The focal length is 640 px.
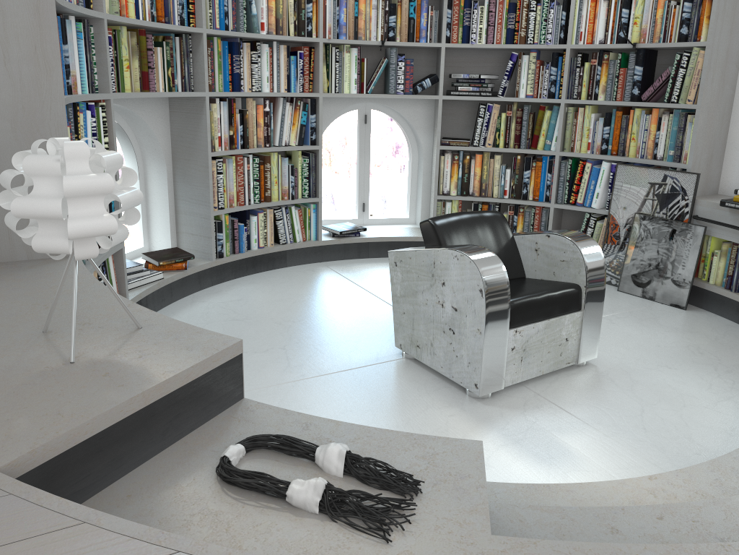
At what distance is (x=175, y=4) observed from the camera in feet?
12.5

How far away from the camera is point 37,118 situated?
90.7 inches

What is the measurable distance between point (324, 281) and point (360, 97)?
4.65ft

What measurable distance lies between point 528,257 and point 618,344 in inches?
29.3

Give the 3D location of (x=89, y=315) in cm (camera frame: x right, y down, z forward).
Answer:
(-82, 17, 187)

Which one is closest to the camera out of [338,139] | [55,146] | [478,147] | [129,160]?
[55,146]

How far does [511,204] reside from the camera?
16.8ft

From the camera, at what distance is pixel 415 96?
192 inches

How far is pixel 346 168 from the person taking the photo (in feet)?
104

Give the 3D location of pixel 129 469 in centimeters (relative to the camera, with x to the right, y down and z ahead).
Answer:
(-53, 47, 142)

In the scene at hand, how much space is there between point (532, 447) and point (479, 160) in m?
2.91

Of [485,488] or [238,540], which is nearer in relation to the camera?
[238,540]

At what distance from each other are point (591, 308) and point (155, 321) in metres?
2.16

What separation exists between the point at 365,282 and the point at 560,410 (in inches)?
78.2

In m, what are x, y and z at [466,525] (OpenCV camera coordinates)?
(0.19, 0.53, 1.28)

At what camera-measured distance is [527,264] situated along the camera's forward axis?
11.2 ft

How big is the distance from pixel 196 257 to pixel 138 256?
39 centimetres

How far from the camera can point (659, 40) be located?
4.20 meters

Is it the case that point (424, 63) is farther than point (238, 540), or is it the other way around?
point (424, 63)

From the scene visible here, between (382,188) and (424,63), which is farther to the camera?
(382,188)

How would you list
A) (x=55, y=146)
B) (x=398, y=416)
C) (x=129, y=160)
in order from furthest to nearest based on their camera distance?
1. (x=129, y=160)
2. (x=398, y=416)
3. (x=55, y=146)

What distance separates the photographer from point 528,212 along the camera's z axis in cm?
500

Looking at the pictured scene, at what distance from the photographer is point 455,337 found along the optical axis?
2.93 m
